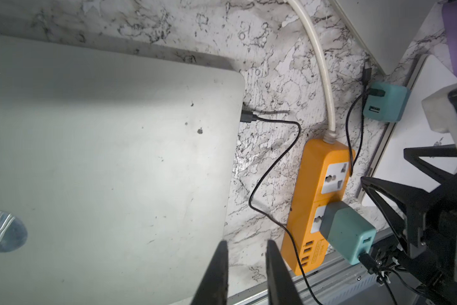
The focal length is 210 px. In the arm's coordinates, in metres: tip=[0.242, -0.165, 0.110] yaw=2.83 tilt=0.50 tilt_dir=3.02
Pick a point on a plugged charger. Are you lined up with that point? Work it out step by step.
Plugged charger: pixel (346, 230)
Spot straight below the gripper: (190, 162)
Error right in the picture ~ 0.140 m
Error up in the picture ~ -0.087 m
Picture right, in the arm's axes = (cos(yaw), sin(yaw)) = (cos(2.83), sin(2.83)) = (-0.952, 0.307)
Picture up, in the arm's axes = (-sin(yaw), cos(yaw)) = (-0.307, -0.952)
Move = error right * picture right + error up * picture up = 0.140 * (-0.952, 0.307) + (-0.087) * (-0.307, -0.952) = (-0.107, 0.126) m
Target = tip + move = (0.242, -0.165) + (-0.107, 0.126) = (0.135, -0.039) m
Distance to move = sqrt((-0.107)**2 + 0.126**2) = 0.165 m
Lined up (within 0.02 m)? 0.165 >= 0.02, so no
